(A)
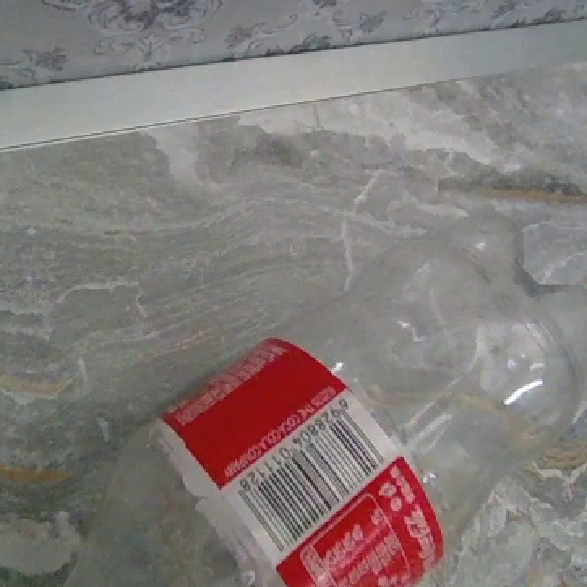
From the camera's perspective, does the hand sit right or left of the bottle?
left
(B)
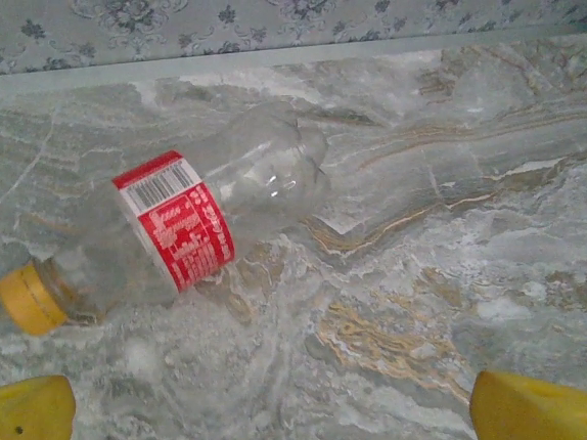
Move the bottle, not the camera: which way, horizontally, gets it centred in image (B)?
right
